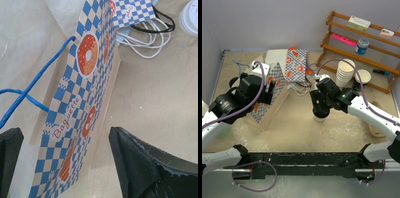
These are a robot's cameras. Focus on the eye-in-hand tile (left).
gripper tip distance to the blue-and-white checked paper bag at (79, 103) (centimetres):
6.2
